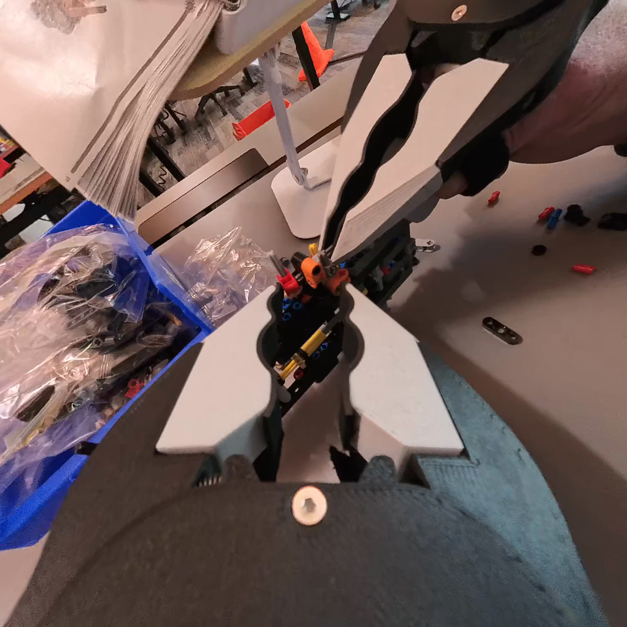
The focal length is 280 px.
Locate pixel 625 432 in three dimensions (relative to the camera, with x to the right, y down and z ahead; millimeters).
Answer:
(155, 59, 138)

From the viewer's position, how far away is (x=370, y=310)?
0.360 feet

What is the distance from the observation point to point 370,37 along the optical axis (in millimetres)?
2525

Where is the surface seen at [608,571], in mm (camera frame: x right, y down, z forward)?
(126, 111, 118)

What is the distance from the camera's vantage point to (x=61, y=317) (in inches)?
7.79

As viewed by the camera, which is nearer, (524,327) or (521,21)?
(521,21)

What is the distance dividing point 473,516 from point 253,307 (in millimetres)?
91

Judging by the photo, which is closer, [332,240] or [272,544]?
[272,544]

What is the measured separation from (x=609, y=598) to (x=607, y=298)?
0.15 metres

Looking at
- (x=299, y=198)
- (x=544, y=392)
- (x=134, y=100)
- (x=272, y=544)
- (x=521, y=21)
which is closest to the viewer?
(x=272, y=544)

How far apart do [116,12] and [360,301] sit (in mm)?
230

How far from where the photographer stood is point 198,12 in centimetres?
16.3

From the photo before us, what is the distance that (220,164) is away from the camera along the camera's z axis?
1.672 ft

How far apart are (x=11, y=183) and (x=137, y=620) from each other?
2310 mm

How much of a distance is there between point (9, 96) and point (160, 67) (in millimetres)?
108

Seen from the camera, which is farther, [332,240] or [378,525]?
[332,240]

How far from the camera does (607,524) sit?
12.5 cm

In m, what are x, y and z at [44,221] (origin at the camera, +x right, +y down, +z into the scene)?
(-1.961, -0.673, 2.002)

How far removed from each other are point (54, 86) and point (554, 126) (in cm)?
29.3

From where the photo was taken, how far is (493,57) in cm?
10.9

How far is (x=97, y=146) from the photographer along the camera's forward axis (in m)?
0.19

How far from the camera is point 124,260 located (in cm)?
24.5

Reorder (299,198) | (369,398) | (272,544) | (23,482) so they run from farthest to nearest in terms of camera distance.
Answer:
1. (299,198)
2. (23,482)
3. (369,398)
4. (272,544)
